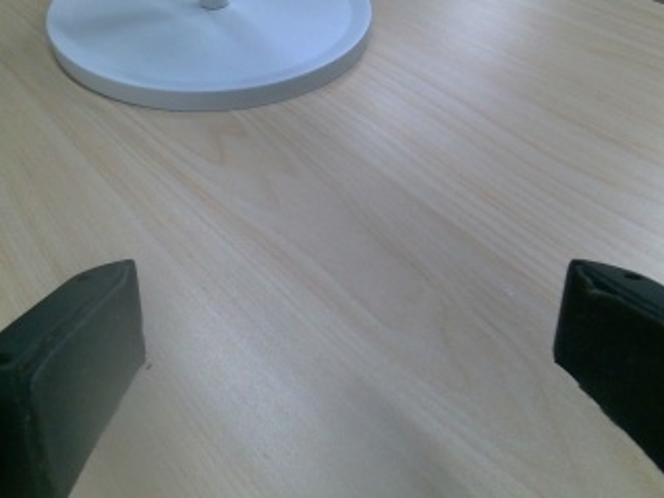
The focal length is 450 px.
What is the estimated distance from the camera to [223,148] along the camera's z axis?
0.722 ft

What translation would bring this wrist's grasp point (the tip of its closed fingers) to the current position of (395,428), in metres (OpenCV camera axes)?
(0.017, 0.050, 0.031)

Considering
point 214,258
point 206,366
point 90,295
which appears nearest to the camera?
point 90,295

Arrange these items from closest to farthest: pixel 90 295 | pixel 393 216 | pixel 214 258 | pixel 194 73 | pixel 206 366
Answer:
pixel 90 295, pixel 206 366, pixel 214 258, pixel 393 216, pixel 194 73

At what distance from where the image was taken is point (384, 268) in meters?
0.182

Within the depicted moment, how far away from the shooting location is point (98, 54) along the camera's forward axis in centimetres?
24.7

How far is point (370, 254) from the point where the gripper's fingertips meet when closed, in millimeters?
74

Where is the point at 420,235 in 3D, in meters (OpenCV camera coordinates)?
(0.037, -0.006, 0.194)

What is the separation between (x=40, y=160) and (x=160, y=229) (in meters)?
0.078

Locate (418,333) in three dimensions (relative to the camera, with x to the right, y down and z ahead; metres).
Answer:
(0.031, 0.030, 0.165)

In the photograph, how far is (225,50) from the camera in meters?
0.256

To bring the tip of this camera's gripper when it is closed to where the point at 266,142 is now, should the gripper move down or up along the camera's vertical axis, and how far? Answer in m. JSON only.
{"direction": "up", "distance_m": 0.060}

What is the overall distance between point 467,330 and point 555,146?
0.127 meters

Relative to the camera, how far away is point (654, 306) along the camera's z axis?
0.074 meters

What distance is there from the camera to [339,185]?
20.9 centimetres

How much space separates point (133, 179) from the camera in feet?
0.665

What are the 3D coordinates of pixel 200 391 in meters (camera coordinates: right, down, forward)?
(-0.043, 0.047, 0.146)

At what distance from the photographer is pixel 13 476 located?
0.190ft

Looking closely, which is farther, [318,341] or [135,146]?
[135,146]

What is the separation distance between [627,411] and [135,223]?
0.176 meters

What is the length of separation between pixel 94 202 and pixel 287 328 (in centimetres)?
10.6

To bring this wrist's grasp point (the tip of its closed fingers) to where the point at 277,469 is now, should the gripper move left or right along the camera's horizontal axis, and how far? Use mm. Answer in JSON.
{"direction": "left", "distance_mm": 19}

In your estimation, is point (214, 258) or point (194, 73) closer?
point (214, 258)

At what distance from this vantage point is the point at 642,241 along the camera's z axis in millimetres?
200

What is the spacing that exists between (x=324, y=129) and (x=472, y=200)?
82mm

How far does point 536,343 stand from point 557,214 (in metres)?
0.069

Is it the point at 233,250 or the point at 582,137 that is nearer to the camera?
the point at 233,250
